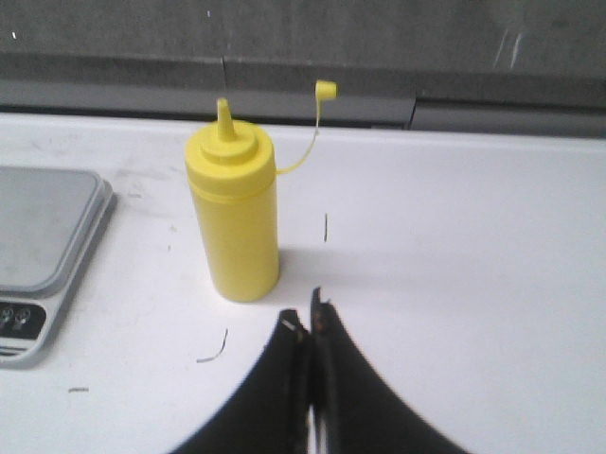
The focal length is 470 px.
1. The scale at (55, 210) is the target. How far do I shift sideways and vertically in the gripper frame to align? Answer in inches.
Left by 9.1 in, down by 3.0 in
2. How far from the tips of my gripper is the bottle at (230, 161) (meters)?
Around 0.200 m
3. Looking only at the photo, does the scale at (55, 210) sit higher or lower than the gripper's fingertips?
Higher
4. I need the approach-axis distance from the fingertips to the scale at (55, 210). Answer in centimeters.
Around 31.0 cm
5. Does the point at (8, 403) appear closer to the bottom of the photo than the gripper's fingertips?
Yes
